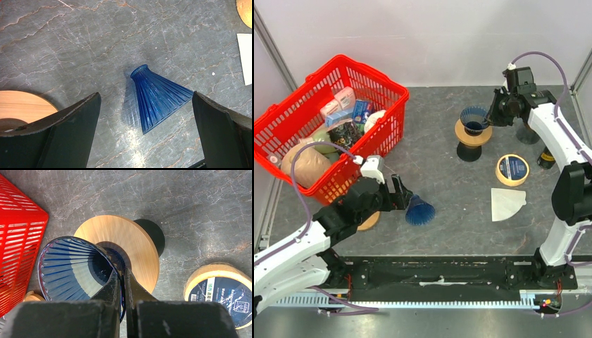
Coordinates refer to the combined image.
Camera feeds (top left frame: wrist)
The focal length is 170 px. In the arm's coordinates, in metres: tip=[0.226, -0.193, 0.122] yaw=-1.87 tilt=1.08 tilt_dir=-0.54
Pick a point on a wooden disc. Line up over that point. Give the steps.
Wooden disc: at (13, 106)
Where the gripper would land: (116, 98)
Error right in the picture ≈ -0.118 m
Error up in the picture ≈ -0.010 m
Picture right, in the arm's axes = (cos(yaw), sin(yaw)) = (cos(-1.87), sin(-1.87)) = (-0.295, -0.956)
Picture up, in the arm's axes = (-sin(yaw), cos(yaw)) = (0.956, -0.295)
Move = error right × picture right + error up × picture up = -0.118 × (-0.295, -0.956) + (-0.010) × (0.956, -0.295) = (0.025, 0.116) m
New position = tip + move = (0.226, -0.193) + (0.025, 0.116) = (0.251, -0.077) m
Length of the move = √(0.025² + 0.116²) = 0.119 m
Lined up before moving (within 0.02 m)? 0.119 ≥ 0.02, so no
